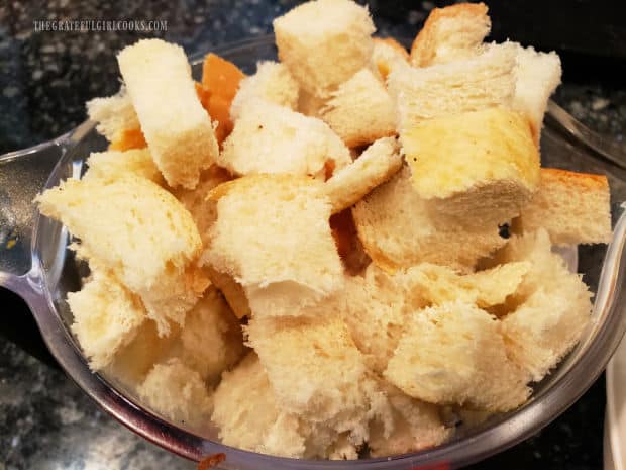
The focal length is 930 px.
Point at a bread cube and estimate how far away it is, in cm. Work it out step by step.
Location: (133, 240)
Edges: (65, 181), (196, 296)
Apparent span = sqrt((196 - 65)^2 + (296 - 181)^2) = 174 px
Real span: about 3.9 cm
Depth = focal length * real span / apparent span = 930 * 3.9 / 174 = 20.8 cm
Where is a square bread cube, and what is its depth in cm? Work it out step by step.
Location: (169, 110)
Edges: (142, 39), (197, 183)
Apparent span = sqrt((197 - 142)^2 + (183 - 39)^2) = 154 px
Real span: about 3.7 cm
Depth = focal length * real span / apparent span = 930 * 3.7 / 154 = 22.3 cm
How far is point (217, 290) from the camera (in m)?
0.227
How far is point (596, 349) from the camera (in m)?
0.215
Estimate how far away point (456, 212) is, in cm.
21.0
